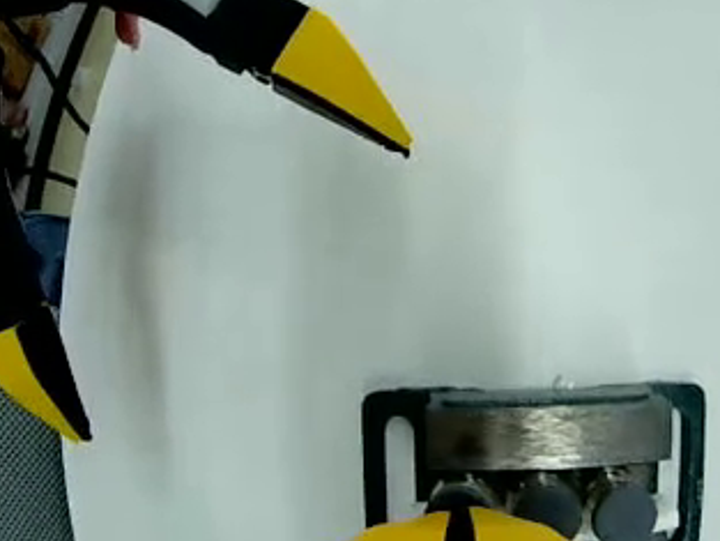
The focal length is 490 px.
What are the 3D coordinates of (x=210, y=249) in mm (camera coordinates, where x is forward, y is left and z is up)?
(223, 71, 10)

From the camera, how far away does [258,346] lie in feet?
0.682

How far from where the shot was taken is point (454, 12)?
0.708 feet

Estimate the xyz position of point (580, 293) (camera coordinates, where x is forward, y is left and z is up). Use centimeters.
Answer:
(17.8, -8.7, -0.9)

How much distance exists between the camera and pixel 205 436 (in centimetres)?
20.7

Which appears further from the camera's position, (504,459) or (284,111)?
(284,111)

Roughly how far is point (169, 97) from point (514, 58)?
0.185 metres

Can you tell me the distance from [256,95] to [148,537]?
23.0 centimetres

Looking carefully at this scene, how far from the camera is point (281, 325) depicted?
0.207 m

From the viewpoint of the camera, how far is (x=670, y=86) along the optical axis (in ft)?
0.599

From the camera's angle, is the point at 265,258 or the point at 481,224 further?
the point at 265,258

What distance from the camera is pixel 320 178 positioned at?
0.704ft

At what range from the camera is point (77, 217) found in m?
0.252

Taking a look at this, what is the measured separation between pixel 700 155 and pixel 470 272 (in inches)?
4.69

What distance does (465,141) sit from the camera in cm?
20.1

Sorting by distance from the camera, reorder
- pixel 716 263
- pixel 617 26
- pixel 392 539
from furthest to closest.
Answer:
pixel 617 26 > pixel 716 263 > pixel 392 539

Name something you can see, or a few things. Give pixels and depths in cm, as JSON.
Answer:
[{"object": "vise", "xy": [530, 431], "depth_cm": 13.4}]

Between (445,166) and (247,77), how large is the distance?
0.118 meters
